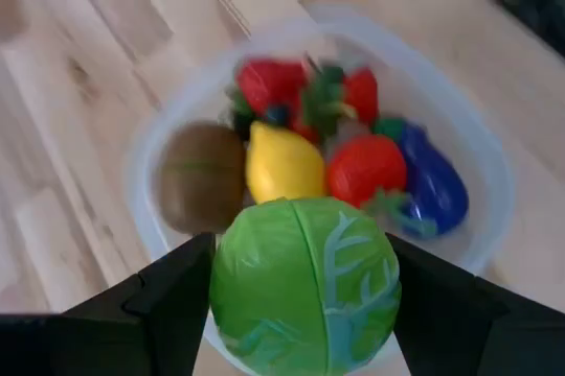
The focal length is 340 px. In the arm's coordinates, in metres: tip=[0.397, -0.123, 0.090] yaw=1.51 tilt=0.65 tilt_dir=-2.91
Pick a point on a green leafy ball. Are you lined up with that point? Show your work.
Green leafy ball: at (304, 282)
Going straight down, the gripper lands at: (301, 250)
Gap right in the image ≈ 0.005 m
Gap up in the image ≈ -0.011 m
Image right, in the arm's axes = (cos(yaw), sin(yaw)) = (cos(1.51), sin(1.51)) = (0.061, 0.998)
Image up, in the arm's axes = (-sin(yaw), cos(yaw)) = (-0.998, 0.061)
Move = gap right · image right + gap up · image up = 0.005 · (0.061, 0.998) + (-0.011) · (-0.998, 0.061) = (0.011, 0.004) m
New position = tip + move = (0.397, -0.123) + (0.011, 0.004) = (0.408, -0.119) m
Length of the move = √(0.011² + 0.004²) = 0.012 m
Lined up (within 0.02 m)? 0.012 < 0.02, so yes
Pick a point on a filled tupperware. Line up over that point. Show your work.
Filled tupperware: at (477, 157)
Going straight down, the gripper lands at: (301, 250)
Gap right in the image ≈ 0.088 m
Gap up in the image ≈ 0.056 m
Image right, in the arm's axes = (cos(yaw), sin(yaw)) = (cos(1.51), sin(1.51)) = (0.061, 0.998)
Image up, in the arm's axes = (-sin(yaw), cos(yaw)) = (-0.998, 0.061)
Move = gap right · image right + gap up · image up = 0.088 · (0.061, 0.998) + 0.056 · (-0.998, 0.061) = (-0.051, 0.091) m
New position = tip + move = (0.397, -0.123) + (-0.051, 0.091) = (0.346, -0.032) m
Length of the move = √((-0.051)² + 0.091²) = 0.104 m
Lined up to begin with (within 0.02 m)? 0.104 ≥ 0.02, so no
